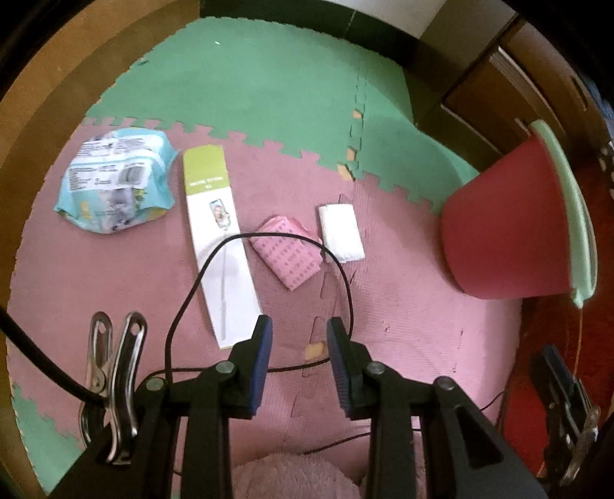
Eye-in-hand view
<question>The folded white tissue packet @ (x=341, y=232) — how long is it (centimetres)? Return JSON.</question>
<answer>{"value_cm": 8.0}</answer>
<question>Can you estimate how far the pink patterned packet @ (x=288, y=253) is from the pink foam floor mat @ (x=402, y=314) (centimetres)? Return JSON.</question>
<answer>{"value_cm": 18.3}</answer>
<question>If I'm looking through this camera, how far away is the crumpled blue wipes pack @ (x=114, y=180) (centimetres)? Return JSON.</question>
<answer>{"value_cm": 20.8}</answer>
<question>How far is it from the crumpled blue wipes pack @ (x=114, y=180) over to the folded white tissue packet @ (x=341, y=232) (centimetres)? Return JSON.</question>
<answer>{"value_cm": 29.7}</answer>
